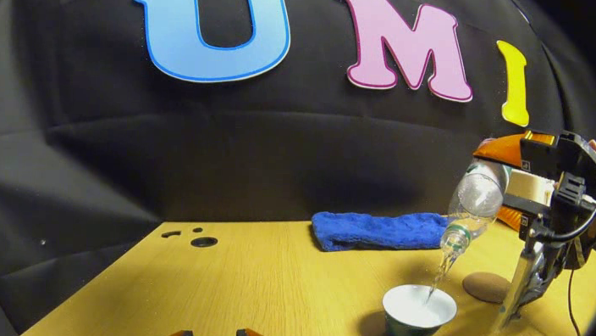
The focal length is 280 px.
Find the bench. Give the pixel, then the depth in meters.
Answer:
(259, 281), 0.366 meters

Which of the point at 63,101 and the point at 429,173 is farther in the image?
the point at 429,173

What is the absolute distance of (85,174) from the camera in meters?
0.497

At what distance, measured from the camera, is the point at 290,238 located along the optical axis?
1.810ft

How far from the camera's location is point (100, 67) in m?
0.437

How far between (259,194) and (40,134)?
563 mm

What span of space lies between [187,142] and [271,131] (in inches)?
7.08

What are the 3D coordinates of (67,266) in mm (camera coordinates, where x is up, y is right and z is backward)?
(-277, -572, -456)

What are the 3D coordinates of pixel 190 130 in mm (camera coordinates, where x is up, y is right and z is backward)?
(95, -219, -529)

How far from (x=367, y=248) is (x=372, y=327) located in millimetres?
247

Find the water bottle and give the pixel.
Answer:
(474,204)

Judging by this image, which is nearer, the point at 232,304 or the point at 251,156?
the point at 232,304

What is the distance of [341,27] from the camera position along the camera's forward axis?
1.705ft

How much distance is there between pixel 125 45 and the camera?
438 mm

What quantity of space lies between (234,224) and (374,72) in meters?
0.520

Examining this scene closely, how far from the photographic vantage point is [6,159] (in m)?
0.345

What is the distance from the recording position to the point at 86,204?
0.501 metres

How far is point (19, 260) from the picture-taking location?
1.140ft
